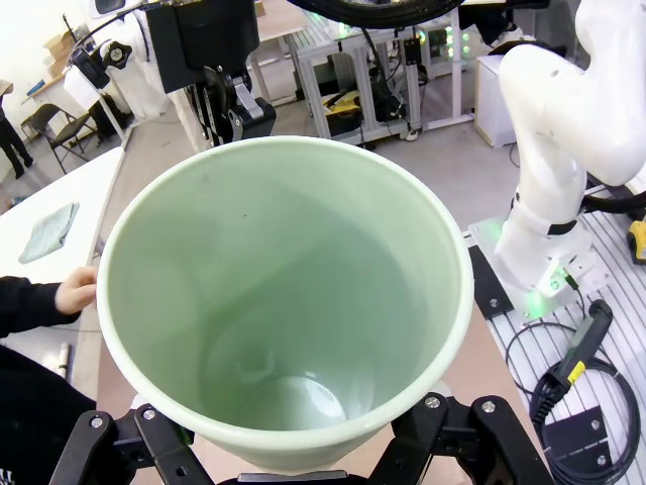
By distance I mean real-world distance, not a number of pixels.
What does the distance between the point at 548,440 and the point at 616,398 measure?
15.6 cm

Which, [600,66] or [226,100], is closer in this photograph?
[226,100]

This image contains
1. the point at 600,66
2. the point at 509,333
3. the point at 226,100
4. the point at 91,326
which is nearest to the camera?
the point at 226,100

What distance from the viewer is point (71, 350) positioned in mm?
1718

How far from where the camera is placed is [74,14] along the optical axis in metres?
2.245

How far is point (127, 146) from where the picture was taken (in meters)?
2.981

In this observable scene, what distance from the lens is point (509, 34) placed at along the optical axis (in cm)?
188.3

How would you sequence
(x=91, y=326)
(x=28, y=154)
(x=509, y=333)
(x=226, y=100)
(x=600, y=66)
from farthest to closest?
1. (x=28, y=154)
2. (x=91, y=326)
3. (x=509, y=333)
4. (x=600, y=66)
5. (x=226, y=100)

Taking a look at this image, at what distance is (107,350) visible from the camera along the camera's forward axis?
54.0 centimetres

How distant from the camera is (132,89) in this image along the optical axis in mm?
2958

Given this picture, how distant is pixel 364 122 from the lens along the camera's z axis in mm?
1977

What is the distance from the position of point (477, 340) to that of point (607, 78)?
1.171 ft

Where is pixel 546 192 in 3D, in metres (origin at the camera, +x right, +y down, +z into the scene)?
(0.331, -0.082, 0.449)

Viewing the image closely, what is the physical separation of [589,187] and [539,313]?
0.378 meters

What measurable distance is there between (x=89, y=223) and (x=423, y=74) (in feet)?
8.256

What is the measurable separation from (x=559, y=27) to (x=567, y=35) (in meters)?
0.107

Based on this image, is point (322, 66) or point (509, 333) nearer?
point (509, 333)

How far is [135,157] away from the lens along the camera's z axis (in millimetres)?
2791

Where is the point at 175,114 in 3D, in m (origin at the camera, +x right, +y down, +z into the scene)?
(-1.320, -1.269, 3.109)

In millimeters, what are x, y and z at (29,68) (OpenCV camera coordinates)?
(-2804, -1781, 2464)

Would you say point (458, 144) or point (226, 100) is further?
point (458, 144)

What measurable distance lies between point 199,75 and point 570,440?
2.155ft

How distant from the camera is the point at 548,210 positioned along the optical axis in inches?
18.28
